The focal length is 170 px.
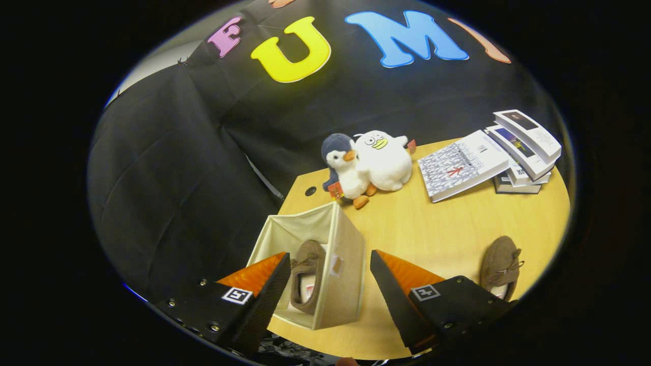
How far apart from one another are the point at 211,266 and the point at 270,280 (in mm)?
903

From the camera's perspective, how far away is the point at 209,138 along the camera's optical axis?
0.686 meters

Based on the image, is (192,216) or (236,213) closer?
(192,216)

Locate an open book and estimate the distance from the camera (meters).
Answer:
(463, 168), 0.314 meters

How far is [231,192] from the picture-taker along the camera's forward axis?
2.659 ft

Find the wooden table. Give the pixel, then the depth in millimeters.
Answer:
(437,234), 305 millimeters

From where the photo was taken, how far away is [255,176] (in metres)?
0.943

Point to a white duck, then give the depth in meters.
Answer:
[384,160], 0.410 meters

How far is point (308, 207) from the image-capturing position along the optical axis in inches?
24.76

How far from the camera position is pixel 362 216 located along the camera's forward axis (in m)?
0.461

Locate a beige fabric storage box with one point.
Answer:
(343, 265)

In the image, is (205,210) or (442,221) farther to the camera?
(205,210)

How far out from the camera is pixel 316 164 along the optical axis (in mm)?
808

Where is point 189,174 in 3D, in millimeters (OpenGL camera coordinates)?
(-687, 84, -603)

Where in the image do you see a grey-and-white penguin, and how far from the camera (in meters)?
(343,168), 0.437 meters

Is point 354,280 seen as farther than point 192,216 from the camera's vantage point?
No

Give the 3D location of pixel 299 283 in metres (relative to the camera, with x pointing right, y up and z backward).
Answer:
(-0.077, -0.272, -0.354)

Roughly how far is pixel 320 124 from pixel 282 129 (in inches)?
7.58

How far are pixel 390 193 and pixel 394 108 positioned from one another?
33.3cm

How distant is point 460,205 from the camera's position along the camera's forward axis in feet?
1.024

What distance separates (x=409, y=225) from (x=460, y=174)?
19.4 cm

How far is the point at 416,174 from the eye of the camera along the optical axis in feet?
1.501
